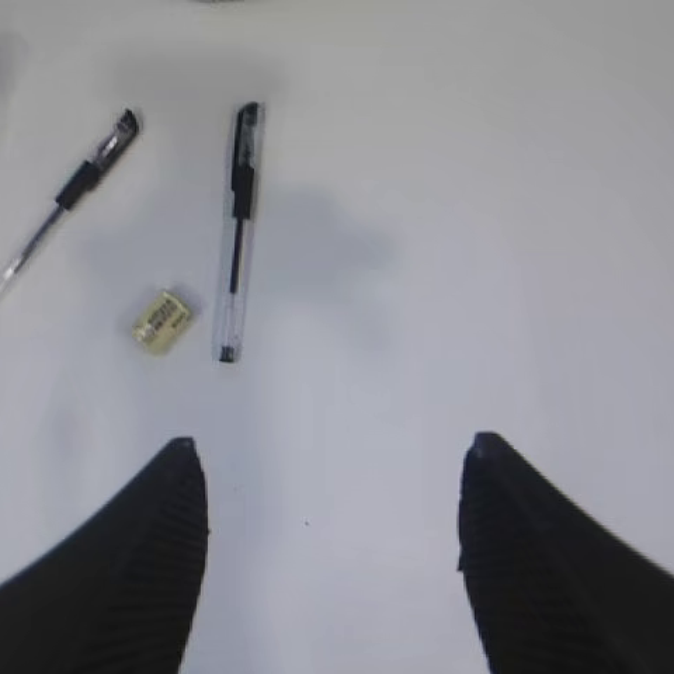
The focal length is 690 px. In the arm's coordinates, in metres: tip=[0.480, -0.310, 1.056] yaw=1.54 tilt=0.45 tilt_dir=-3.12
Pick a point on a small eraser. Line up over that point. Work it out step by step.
Small eraser: at (160, 319)
Spot straight below the gripper: (332, 366)
Offset right in the picture ≈ -0.095 m
Offset up in the picture ≈ 0.027 m
Picture right, in the arm's axes = (cos(yaw), sin(yaw)) = (cos(1.54), sin(1.54)) = (0.031, 1.000)
Picture up, in the arm's axes = (-sin(yaw), cos(yaw)) = (-1.000, 0.031)
Move = offset right * picture right + offset up * picture up = -0.095 * (0.031, 1.000) + 0.027 * (-1.000, 0.031) = (-0.030, -0.094) m
Goal = tip + move = (0.480, -0.310) + (-0.030, -0.094) = (0.450, -0.404) m
Length of the move = sqrt((-0.030)^2 + (-0.094)^2) = 0.099 m
Already lined up (within 0.02 m)? 0.099 >= 0.02, so no
